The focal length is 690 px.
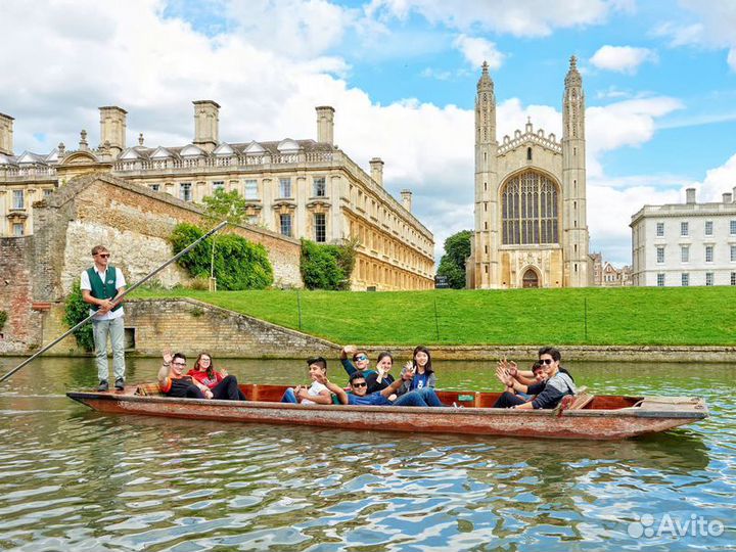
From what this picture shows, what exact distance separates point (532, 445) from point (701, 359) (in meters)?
12.7

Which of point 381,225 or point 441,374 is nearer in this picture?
point 441,374

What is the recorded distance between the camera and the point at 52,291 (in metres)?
23.2

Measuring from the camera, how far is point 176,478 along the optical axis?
6848mm

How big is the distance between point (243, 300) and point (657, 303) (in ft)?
50.9

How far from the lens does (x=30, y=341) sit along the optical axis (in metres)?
23.3

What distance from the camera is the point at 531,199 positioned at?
62.1 m

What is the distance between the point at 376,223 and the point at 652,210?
91.8 ft

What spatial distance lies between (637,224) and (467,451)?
2618 inches

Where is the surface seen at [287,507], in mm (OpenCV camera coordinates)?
(-681, 1963, 5887)

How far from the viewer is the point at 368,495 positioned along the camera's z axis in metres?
6.25

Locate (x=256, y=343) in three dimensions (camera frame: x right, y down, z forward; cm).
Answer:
(-348, 211, 2156)

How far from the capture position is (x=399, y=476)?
22.8 feet

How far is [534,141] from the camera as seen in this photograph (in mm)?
61406

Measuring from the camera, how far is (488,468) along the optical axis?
23.7 feet

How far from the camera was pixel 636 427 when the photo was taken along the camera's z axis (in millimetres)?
8367

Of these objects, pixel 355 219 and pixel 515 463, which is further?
pixel 355 219

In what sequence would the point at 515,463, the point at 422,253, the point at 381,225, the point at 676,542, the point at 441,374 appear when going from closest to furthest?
the point at 676,542, the point at 515,463, the point at 441,374, the point at 381,225, the point at 422,253

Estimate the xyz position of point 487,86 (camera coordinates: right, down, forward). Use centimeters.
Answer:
(1058, -1685, 6169)

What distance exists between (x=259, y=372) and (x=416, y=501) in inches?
451

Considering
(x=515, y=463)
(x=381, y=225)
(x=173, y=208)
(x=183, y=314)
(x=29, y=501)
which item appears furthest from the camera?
(x=381, y=225)

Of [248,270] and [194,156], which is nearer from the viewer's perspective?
[248,270]

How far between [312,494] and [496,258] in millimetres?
56363
